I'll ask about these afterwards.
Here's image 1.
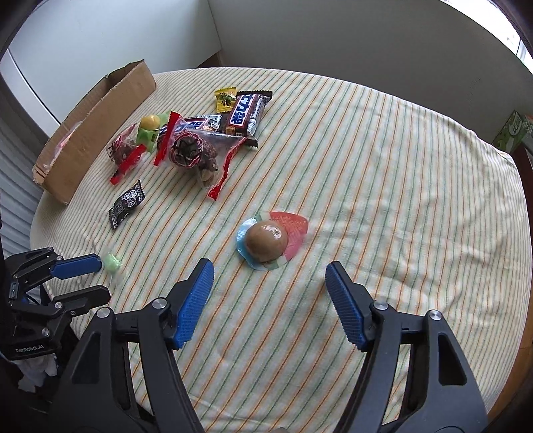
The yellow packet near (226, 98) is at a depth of 20.7 cm.
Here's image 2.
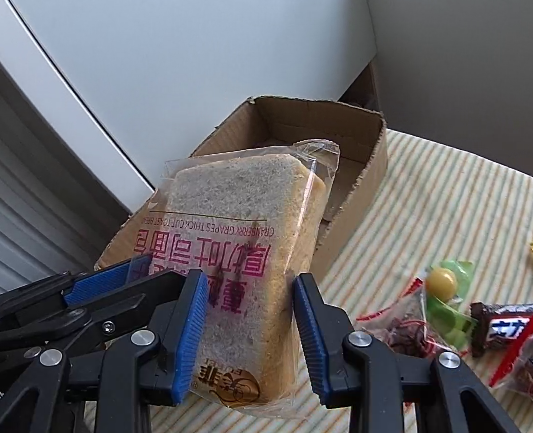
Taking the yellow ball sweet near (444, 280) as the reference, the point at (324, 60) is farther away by 31.6 cm.
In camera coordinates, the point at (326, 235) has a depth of 19.6 cm.
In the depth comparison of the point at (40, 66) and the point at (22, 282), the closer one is the point at (40, 66).
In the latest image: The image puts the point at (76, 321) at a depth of 9.0 cm.
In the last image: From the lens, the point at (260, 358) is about 10.2 cm away.
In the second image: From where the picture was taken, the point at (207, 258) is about 12.6 cm away.
